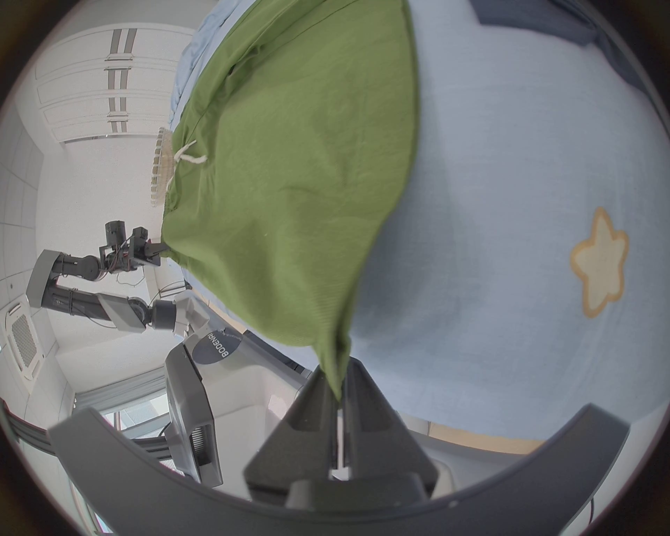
Give an estimate of the distance between point column 181, row 176 and point column 411, row 257. Report lengths in inches. Answer in a sentence. I get 14.5 inches.
What's the camera depth reading for point column 411, row 257? Report lengths in inches. Answer in a sentence. I'd estimate 3.0 inches.
How much farther than point column 281, row 374 is point column 181, row 176 from the camera? Report lengths in inches. Tell me briefly. Just about 2.5 inches.
Let me know the depth of point column 309, row 173. Report lengths in inches. Tell me briefly. About 3.6 inches.
Where along the depth axis is point column 337, row 124, counting from the camera? Report lengths in inches. Tell me briefly. Looks like 3.1 inches.
